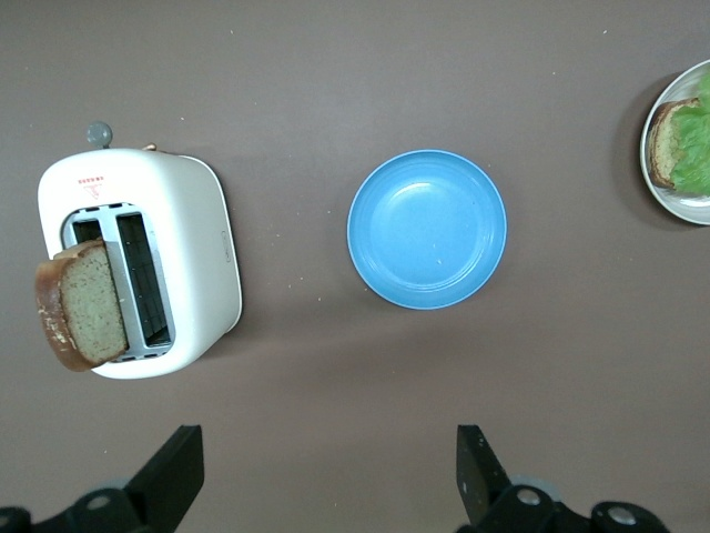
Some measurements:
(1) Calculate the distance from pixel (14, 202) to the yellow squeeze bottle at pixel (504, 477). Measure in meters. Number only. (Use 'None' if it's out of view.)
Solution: None
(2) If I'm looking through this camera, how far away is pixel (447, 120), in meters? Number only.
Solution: 0.536
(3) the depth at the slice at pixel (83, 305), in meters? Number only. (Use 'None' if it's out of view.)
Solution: 0.360
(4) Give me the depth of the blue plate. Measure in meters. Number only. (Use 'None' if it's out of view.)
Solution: 0.551
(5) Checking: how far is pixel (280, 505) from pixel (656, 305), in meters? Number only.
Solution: 0.598
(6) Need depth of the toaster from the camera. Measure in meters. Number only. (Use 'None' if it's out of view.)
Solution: 0.418
